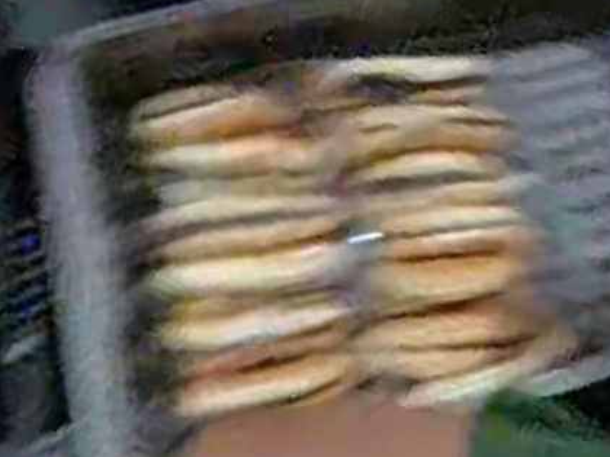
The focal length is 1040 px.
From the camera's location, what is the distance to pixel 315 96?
3.084ft

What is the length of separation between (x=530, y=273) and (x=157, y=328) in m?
0.308

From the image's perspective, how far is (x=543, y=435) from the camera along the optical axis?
1.822ft

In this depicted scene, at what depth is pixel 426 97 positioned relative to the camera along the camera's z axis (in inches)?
36.99

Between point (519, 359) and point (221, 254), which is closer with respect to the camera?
point (519, 359)

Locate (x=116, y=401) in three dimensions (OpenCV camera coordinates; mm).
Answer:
(-138, 129, 849)

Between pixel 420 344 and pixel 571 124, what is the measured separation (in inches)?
10.96

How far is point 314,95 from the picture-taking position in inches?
37.02

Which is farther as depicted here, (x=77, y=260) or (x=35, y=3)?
(x=35, y=3)

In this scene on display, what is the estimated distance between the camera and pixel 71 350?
864mm

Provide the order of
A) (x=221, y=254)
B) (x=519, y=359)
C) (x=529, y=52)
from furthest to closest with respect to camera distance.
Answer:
(x=529, y=52), (x=221, y=254), (x=519, y=359)

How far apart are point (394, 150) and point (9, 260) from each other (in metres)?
0.321

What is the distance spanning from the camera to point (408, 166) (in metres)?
0.916

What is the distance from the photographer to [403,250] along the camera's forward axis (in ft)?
2.907

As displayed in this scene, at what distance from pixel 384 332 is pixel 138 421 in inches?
7.72

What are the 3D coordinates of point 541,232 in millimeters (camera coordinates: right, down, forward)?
(208, 5, 903)

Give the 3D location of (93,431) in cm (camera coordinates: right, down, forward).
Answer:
(-15.3, 15.0, 84.4)

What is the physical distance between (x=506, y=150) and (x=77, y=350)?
39.7 centimetres

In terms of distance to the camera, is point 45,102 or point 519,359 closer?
point 519,359

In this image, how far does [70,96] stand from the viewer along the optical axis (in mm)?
949

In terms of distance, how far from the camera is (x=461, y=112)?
93.9 cm

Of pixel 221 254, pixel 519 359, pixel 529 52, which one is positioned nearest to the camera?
pixel 519 359

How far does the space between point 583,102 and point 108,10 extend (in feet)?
1.498
